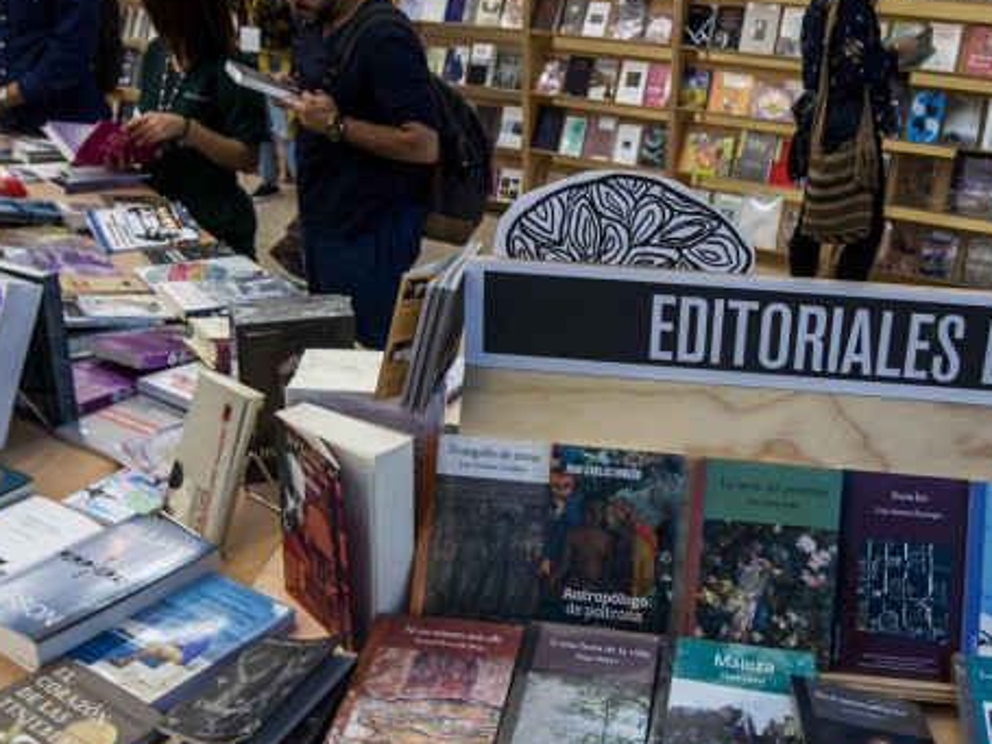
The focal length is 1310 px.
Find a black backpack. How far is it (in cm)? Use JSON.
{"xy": [454, 140], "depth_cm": 303.1}
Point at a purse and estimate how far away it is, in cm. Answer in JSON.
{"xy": [838, 158], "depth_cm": 377.7}
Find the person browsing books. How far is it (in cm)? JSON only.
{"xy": [356, 125], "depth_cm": 275.2}
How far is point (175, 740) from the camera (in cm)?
157.5
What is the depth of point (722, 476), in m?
1.65
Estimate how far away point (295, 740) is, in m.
1.56
